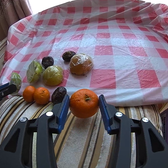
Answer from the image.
Determine the physical width of the wrapped brown fruit seen at (81, 64). [centimeters] A rough figure will do. Digits only. Answer: 6
Of the dark wrinkled fruit seen at (58, 94) and the wrapped brown fruit seen at (81, 64), which lies nearer to the camera? Answer: dark wrinkled fruit
Roughly how far is the towel seen at (90, 136) from the red checked cloth seen at (112, 43) in the actual scene in centimeters? A rough figure will do. Digits only. Answer: 28
Which sits in front relative to the camera, the red checked cloth seen at (112, 43) or the towel seen at (90, 136)? Answer: towel
